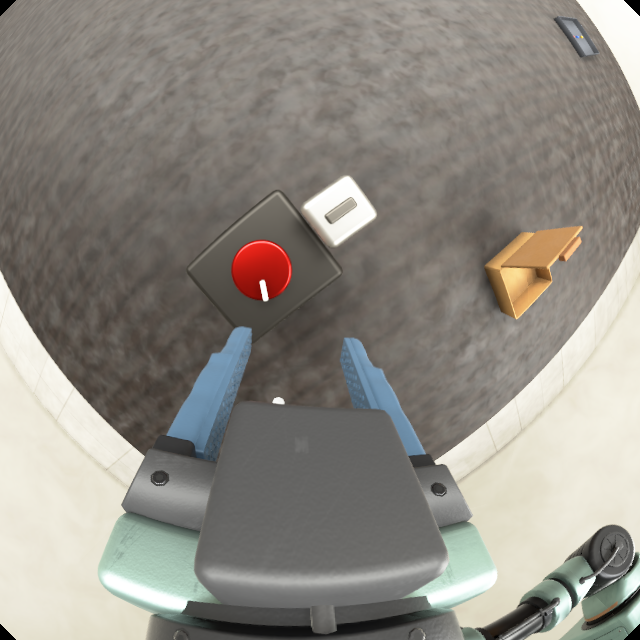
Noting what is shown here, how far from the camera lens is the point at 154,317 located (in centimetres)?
40.8

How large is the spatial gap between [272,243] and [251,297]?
0.06 m

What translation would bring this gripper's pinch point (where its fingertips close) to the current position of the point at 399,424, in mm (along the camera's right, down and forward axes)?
(45, 24, -75)

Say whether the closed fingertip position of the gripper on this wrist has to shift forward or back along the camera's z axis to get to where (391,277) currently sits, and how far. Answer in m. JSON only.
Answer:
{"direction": "forward", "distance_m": 0.263}

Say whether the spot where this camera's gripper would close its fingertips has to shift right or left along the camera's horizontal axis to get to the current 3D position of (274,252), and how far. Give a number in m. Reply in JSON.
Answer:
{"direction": "left", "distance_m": 0.032}

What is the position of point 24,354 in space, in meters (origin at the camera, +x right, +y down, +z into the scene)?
(-2.239, 0.261, 1.093)

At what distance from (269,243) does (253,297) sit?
6.0cm

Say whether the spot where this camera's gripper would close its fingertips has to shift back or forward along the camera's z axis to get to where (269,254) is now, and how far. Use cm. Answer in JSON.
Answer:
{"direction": "forward", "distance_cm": 9.8}

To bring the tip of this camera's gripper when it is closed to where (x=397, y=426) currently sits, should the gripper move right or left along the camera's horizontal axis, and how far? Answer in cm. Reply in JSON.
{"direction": "right", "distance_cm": 4.4}

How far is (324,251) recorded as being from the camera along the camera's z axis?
275 millimetres

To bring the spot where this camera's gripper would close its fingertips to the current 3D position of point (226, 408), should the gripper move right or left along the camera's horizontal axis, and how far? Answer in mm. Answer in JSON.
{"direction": "left", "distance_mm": 23}

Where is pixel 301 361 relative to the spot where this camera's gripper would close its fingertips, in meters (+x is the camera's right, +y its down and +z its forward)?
(-0.018, 0.057, 0.294)

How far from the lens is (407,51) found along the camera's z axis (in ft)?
0.96

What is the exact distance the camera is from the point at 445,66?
0.30m

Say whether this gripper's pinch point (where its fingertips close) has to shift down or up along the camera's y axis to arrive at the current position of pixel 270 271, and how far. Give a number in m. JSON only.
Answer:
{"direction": "up", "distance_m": 0.066}

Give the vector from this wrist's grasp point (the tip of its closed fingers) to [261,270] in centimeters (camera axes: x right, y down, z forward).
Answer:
(-4.6, -6.7, 10.2)

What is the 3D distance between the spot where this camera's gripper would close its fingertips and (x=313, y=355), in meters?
0.30

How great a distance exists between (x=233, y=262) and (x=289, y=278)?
62 millimetres

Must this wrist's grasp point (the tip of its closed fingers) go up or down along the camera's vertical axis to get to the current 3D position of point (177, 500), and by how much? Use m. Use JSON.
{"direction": "down", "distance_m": 0.022}

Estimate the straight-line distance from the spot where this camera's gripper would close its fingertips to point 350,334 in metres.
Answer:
0.29
